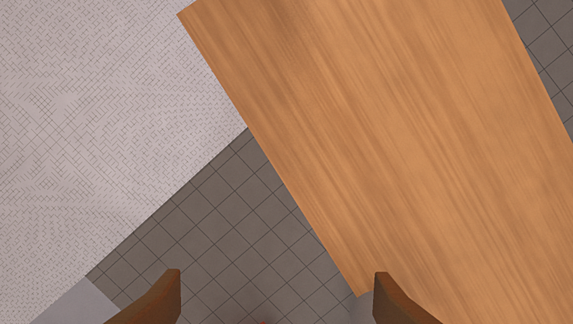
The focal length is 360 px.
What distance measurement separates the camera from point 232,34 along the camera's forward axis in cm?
32.0

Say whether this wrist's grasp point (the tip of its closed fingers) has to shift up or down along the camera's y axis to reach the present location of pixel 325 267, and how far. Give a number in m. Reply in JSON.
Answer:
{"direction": "down", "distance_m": 0.048}

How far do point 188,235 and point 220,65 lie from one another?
0.165 m

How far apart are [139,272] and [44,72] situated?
38.01 inches

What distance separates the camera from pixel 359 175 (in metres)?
0.340

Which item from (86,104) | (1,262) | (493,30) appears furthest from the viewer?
(1,262)

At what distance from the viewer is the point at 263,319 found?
36.6 cm

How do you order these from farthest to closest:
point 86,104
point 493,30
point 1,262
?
point 1,262, point 86,104, point 493,30

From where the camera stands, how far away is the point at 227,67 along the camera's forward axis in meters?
0.325

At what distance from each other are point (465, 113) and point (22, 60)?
120.1 centimetres

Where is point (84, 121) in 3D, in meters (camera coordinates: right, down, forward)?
(-0.602, -0.122, 1.073)

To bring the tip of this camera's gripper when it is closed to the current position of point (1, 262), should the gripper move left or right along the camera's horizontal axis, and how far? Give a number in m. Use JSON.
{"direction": "left", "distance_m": 0.910}

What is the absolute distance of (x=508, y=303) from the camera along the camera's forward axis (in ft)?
1.182

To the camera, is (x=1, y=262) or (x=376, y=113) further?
(x=1, y=262)

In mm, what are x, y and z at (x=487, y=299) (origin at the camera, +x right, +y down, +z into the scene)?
(201, 138, 360)

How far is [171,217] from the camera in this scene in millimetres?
349

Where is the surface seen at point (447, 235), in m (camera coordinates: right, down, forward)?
(0.157, 0.071, 0.349)

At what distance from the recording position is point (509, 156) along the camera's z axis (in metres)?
0.336

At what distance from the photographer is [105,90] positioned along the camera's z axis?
1057 mm

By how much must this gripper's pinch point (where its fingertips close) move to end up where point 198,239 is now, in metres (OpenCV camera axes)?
(-0.083, 0.019, 0.196)

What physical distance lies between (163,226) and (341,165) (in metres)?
0.183

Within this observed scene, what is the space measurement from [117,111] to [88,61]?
16.1cm

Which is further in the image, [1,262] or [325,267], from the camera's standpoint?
[1,262]

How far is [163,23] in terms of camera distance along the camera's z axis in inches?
40.35

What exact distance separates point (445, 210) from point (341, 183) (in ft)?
0.341

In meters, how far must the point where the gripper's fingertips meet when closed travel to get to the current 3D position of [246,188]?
0.193
